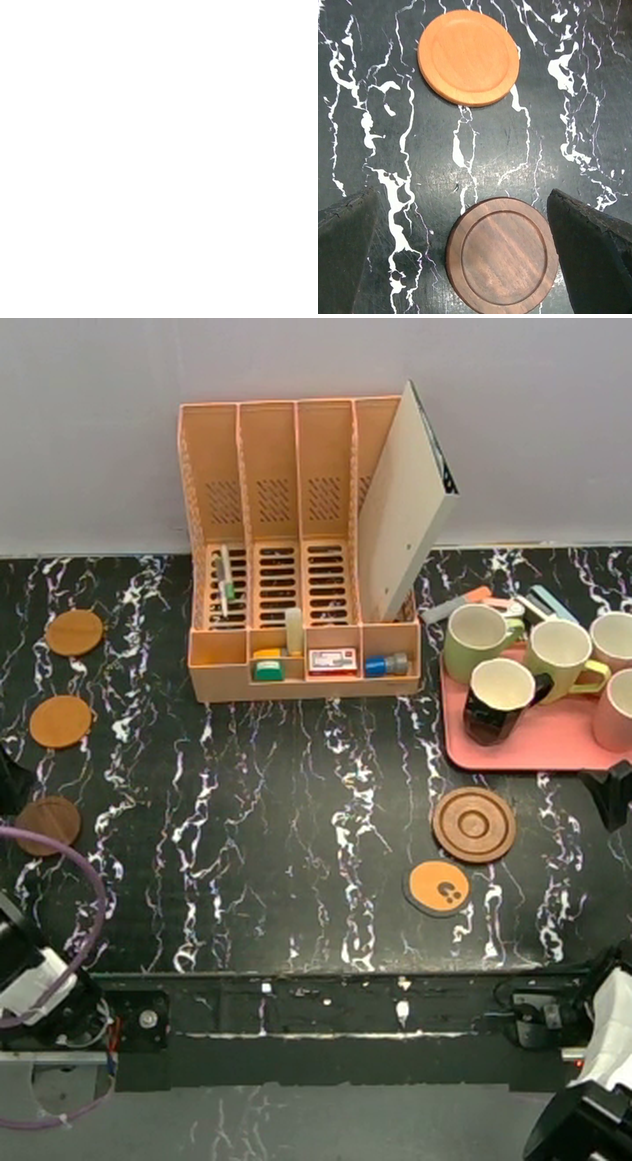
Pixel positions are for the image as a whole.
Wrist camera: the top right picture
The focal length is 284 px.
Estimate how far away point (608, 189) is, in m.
0.255
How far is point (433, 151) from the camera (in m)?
0.227
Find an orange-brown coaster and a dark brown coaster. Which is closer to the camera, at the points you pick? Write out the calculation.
Orange-brown coaster: at (468, 57), depth ≈ 24.3 cm
Dark brown coaster: at (502, 256), depth ≈ 21.5 cm
Compare the depths: 21.5 < 24.3
Closer: dark brown coaster
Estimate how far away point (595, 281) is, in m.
0.096
